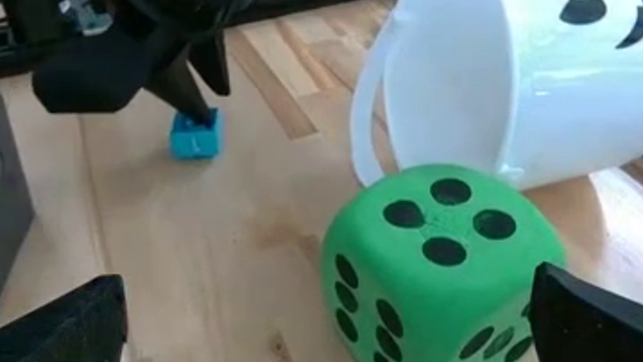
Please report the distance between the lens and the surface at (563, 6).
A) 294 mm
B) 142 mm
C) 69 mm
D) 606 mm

A

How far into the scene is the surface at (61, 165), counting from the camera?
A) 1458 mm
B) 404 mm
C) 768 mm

B

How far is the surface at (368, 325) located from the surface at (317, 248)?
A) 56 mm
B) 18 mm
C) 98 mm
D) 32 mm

C

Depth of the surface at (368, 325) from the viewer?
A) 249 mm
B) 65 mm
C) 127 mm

A

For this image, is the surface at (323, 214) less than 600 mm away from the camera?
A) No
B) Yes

B

